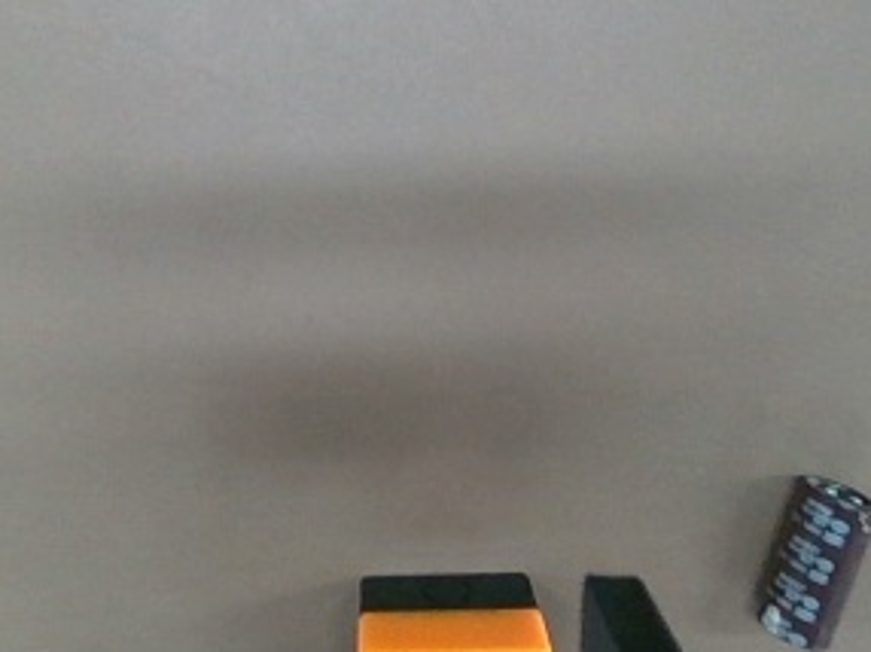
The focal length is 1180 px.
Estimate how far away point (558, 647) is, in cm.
49.4
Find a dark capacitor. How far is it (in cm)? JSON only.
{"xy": [826, 559], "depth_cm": 46.3}
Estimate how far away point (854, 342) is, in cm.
47.1
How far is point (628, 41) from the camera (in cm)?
45.8
